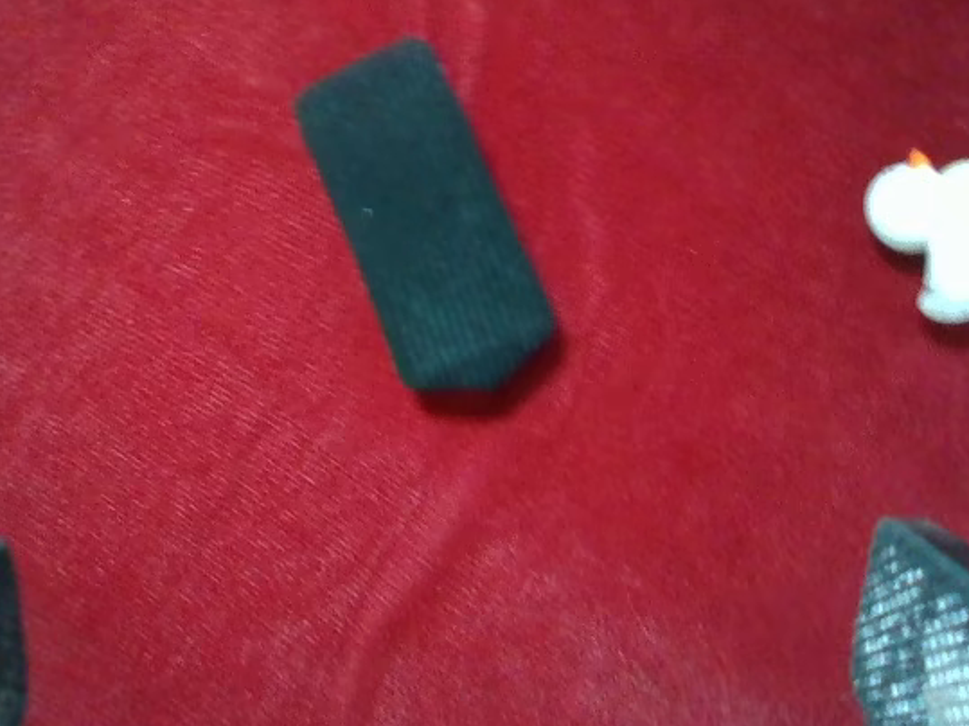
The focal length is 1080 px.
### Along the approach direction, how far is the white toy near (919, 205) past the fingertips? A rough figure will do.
25 cm.

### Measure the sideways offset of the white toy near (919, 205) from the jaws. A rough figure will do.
17 cm to the right.

